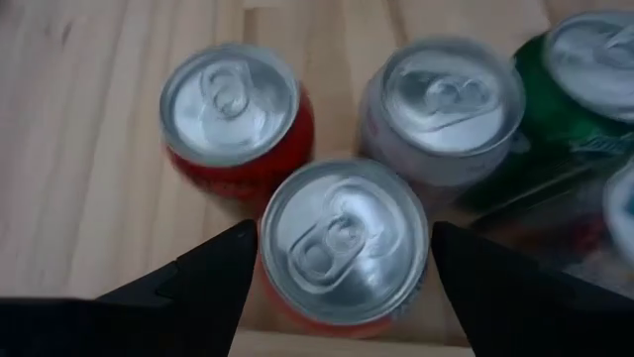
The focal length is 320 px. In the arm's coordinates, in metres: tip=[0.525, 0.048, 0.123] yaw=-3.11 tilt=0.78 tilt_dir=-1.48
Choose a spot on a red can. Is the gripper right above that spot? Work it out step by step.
Red can: pixel (341, 247)
Where the gripper would land: (349, 237)
Error right in the picture: about -0.003 m
Error up in the picture: about -0.004 m
Picture right, in the arm's axes = (cos(yaw), sin(yaw)) = (cos(-3.11), sin(-3.11)) = (-1.000, -0.032)
Picture up, in the arm's axes = (-sin(yaw), cos(yaw)) = (0.032, -1.000)
Move = error right * picture right + error up * picture up = -0.003 * (-1.000, -0.032) + (-0.004) * (0.032, -1.000) = (0.003, 0.004) m
Target = tip + move = (0.525, 0.048) + (0.003, 0.004) = (0.528, 0.052) m
Distance to move = sqrt(0.003^2 + 0.004^2) = 0.005 m
Lined up (within 0.02 m)? 0.005 < 0.02, so yes
